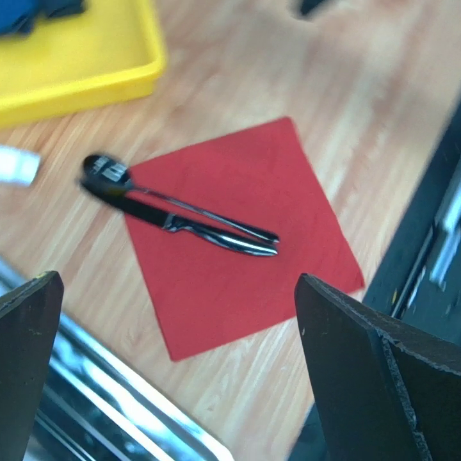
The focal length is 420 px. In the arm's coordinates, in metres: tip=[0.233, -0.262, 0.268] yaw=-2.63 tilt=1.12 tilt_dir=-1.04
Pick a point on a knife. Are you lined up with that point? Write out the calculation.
Knife: at (170, 221)
Where the gripper would land if lowered straight down: (186, 319)
Offset right in the picture ≈ -0.016 m
Offset up in the picture ≈ 0.096 m
Picture right, in the arm's axes = (cos(yaw), sin(yaw)) = (cos(-2.63), sin(-2.63)) = (-0.872, -0.490)
Picture up, in the arm's axes = (-sin(yaw), cos(yaw)) = (0.490, -0.872)
Move = offset right · picture right + offset up · picture up = -0.016 · (-0.872, -0.490) + 0.096 · (0.490, -0.872) = (0.061, -0.076) m
Goal = tip + move = (0.233, -0.262) + (0.061, -0.076) = (0.294, -0.338) m
Distance to move = √(0.061² + (-0.076)²) = 0.097 m
Lined up (within 0.02 m)? 0.097 ≥ 0.02, so no
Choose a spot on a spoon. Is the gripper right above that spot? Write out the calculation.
Spoon: at (105, 170)
Where the gripper would land if lowered straight down: (186, 319)
Offset right in the picture ≈ -0.083 m
Offset up in the picture ≈ 0.145 m
Picture right, in the arm's axes = (cos(yaw), sin(yaw)) = (cos(-2.63), sin(-2.63)) = (-0.872, -0.490)
Picture up, in the arm's axes = (-sin(yaw), cos(yaw)) = (0.490, -0.872)
Move = offset right · picture right + offset up · picture up = -0.083 · (-0.872, -0.490) + 0.145 · (0.490, -0.872) = (0.143, -0.086) m
Goal = tip + move = (0.233, -0.262) + (0.143, -0.086) = (0.376, -0.348) m
Distance to move = √(0.143² + (-0.086)²) = 0.167 m
Lined up (within 0.02 m)? 0.167 ≥ 0.02, so no
